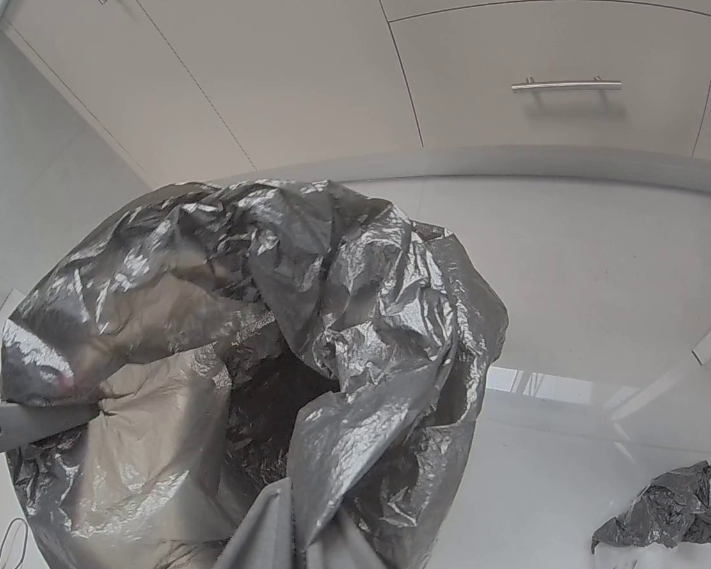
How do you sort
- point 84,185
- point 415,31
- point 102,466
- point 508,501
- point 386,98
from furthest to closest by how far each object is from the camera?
point 84,185 → point 386,98 → point 415,31 → point 508,501 → point 102,466

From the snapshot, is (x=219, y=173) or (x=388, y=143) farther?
(x=219, y=173)

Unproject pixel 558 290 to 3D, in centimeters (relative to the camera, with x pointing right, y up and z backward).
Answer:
(30.7, -0.5, -47.2)

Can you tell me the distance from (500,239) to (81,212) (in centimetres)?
96.0

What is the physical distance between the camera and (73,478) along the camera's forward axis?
107 millimetres

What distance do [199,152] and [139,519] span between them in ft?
2.56

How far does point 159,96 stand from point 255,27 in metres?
0.29

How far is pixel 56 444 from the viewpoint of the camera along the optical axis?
0.379ft

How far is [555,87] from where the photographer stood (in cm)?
39.1

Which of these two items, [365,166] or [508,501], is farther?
[365,166]

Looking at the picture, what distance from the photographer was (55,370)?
0.11 meters

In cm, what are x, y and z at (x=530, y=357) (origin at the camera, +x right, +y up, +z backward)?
(24.2, -9.5, -43.0)

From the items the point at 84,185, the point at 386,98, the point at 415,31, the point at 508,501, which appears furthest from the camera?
the point at 84,185

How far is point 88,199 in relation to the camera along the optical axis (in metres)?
0.68

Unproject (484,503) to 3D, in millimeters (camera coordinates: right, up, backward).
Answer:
(165, -256, -343)

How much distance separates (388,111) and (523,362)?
1.423 ft

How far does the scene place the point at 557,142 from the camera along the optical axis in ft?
1.57

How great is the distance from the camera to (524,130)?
0.48 meters

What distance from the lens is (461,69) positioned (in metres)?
0.43

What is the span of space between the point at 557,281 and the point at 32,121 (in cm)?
113.2

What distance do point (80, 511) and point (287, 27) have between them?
601 mm

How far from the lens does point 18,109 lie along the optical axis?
0.47m

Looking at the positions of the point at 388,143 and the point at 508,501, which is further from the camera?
the point at 388,143
